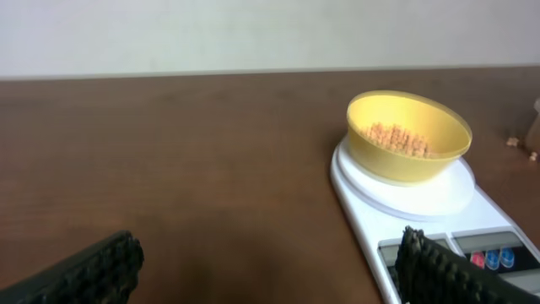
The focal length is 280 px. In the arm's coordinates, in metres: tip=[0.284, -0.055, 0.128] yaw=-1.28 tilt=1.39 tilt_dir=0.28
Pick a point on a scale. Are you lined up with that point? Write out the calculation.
Scale: pixel (443, 206)
Spot straight below the gripper: below the image
Error right in the image ≈ 0.172 m
Error up in the image ≈ 0.123 m
Image right, in the arm's axes = (cos(yaw), sin(yaw)) = (cos(-1.28), sin(-1.28)) = (0.287, -0.958)
Image up, in the arm's axes = (-sin(yaw), cos(yaw)) = (0.958, 0.287)
Move = error right × image right + error up × image up = 0.172 × (0.287, -0.958) + 0.123 × (0.958, 0.287) = (0.167, -0.129) m
Goal = tip + move = (0.284, -0.055) + (0.167, -0.129) = (0.451, -0.184) m
Length of the move = √(0.167² + (-0.129)²) = 0.211 m
Lined up (within 0.02 m)? 0.211 ≥ 0.02, so no
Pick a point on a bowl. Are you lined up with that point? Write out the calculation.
Bowl: pixel (389, 108)
Spot straight below the gripper: below the image
Error right in the image ≈ 0.142 m
Error up in the image ≈ 0.234 m
Image right, in the arm's axes = (cos(yaw), sin(yaw)) = (cos(-1.28), sin(-1.28)) = (0.287, -0.958)
Image up, in the arm's axes = (-sin(yaw), cos(yaw)) = (0.958, 0.287)
Move = error right × image right + error up × image up = 0.142 × (0.287, -0.958) + 0.234 × (0.958, 0.287) = (0.265, -0.069) m
Goal = tip + move = (0.284, -0.055) + (0.265, -0.069) = (0.549, -0.124) m
Length of the move = √(0.265² + (-0.069)²) = 0.274 m
Lined up (within 0.02 m)? 0.274 ≥ 0.02, so no
